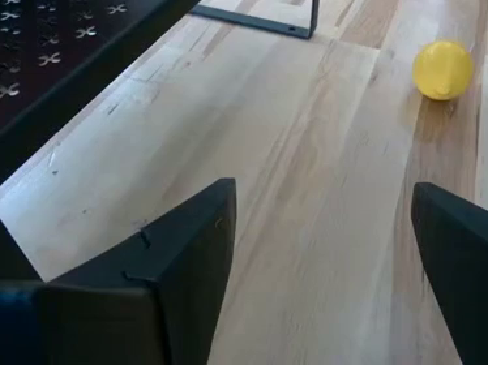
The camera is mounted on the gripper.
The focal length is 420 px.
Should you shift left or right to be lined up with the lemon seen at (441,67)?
Right
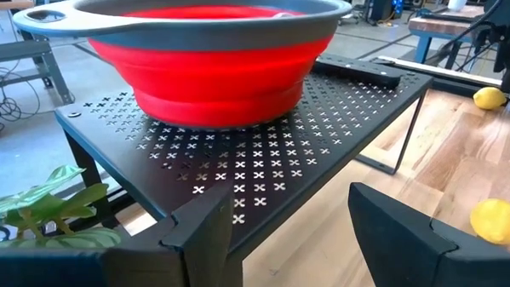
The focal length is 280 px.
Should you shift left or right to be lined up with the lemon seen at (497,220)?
Right
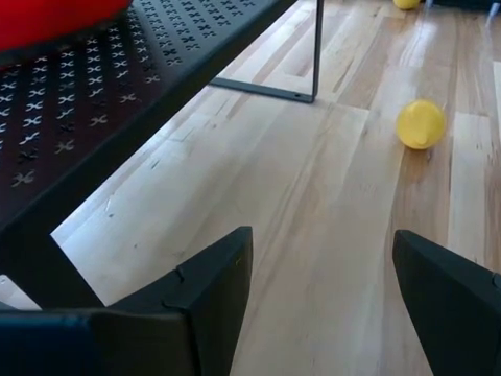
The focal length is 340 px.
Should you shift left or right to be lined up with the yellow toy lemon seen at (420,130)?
Right
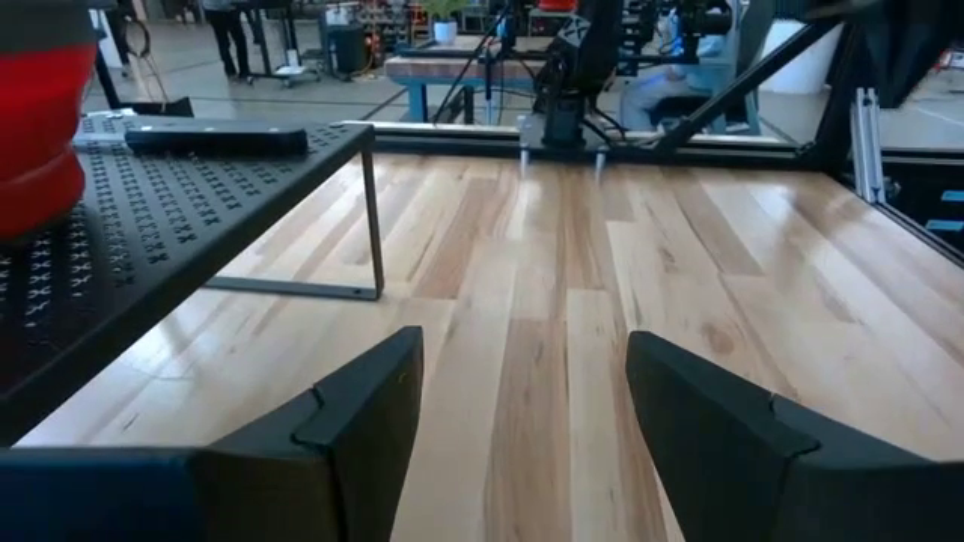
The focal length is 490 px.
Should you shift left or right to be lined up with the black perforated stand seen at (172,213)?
Left
